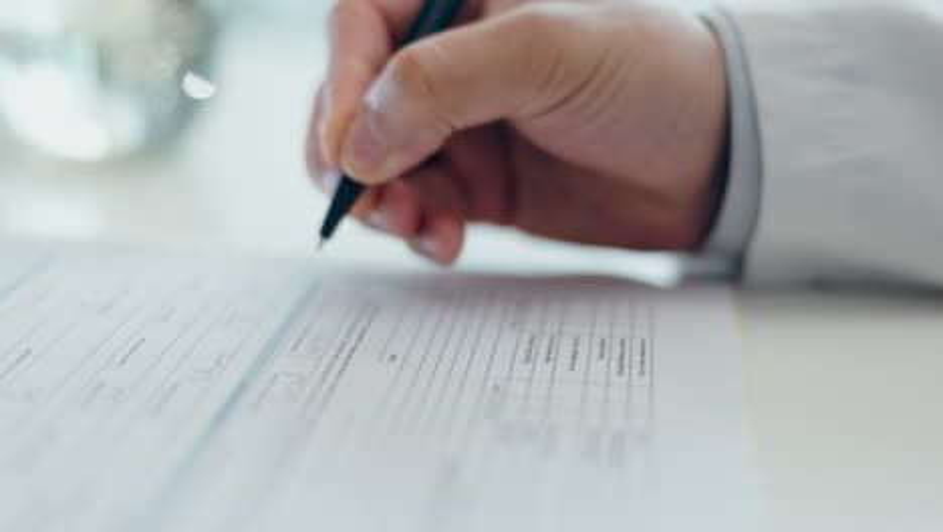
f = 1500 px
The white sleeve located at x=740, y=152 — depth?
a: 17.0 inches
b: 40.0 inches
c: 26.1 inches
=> a
